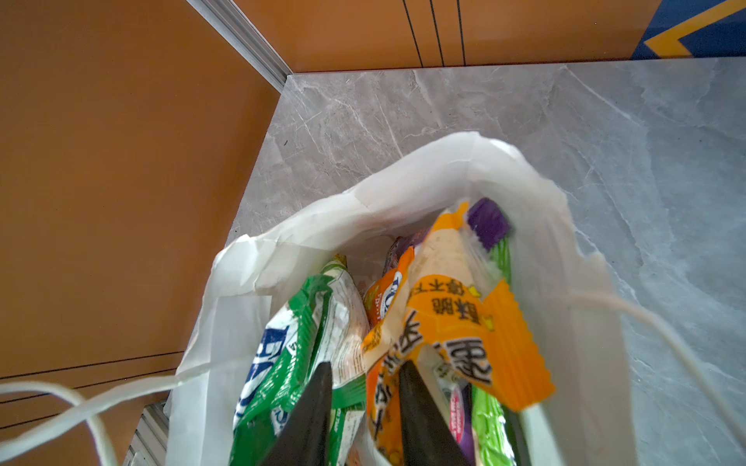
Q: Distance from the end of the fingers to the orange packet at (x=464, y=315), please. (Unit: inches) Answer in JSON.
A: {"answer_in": 1.6}
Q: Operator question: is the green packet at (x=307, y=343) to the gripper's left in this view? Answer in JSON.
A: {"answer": true}
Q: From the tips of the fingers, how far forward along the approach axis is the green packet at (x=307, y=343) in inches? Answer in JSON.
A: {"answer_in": 1.0}
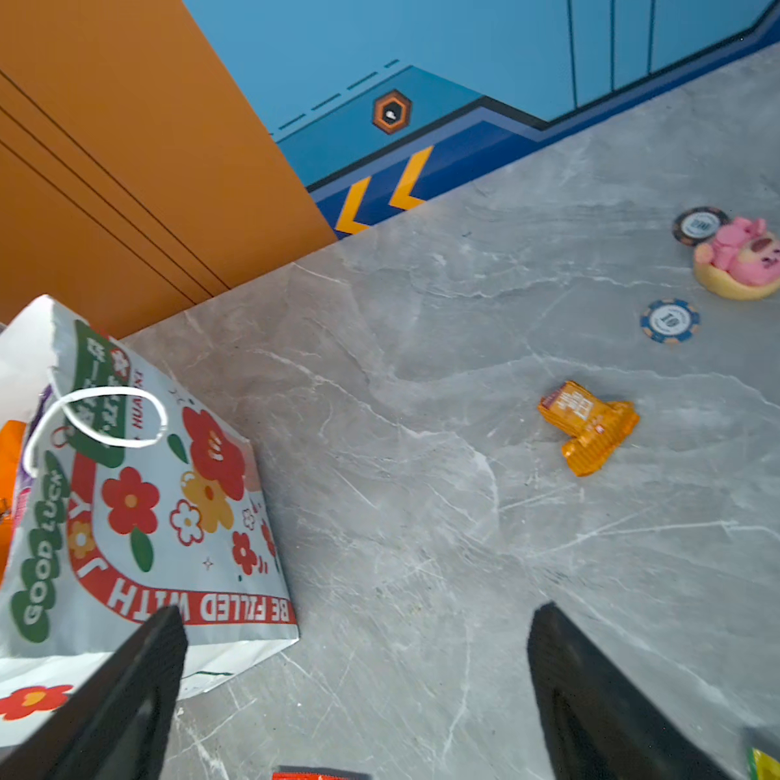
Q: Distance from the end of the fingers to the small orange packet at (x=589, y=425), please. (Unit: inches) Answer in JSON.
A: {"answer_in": 12.0}
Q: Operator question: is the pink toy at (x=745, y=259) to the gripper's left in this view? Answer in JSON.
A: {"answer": false}
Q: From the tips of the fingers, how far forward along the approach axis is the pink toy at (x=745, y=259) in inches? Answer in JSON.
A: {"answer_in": 10.6}
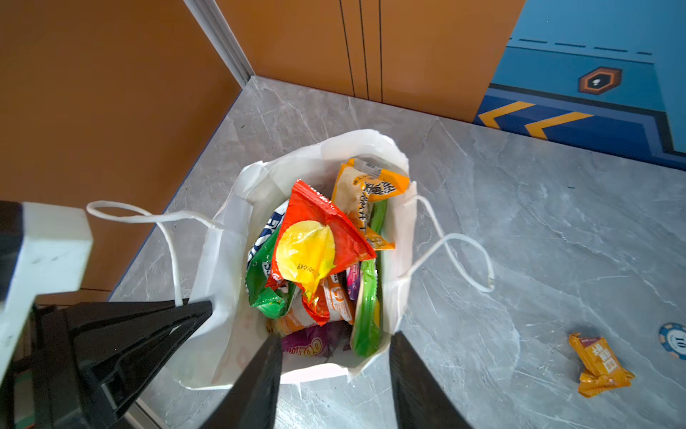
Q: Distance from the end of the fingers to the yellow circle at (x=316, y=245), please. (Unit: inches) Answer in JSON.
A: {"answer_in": 3.7}
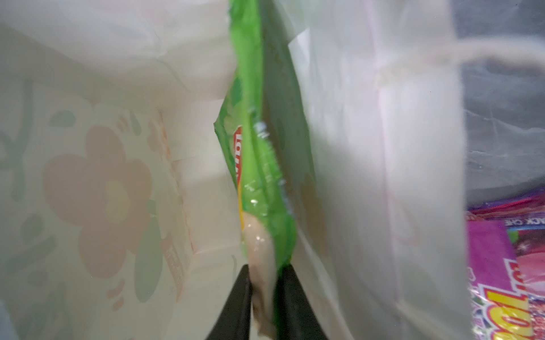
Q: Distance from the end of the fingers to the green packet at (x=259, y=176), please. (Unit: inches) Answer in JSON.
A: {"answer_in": 2.0}
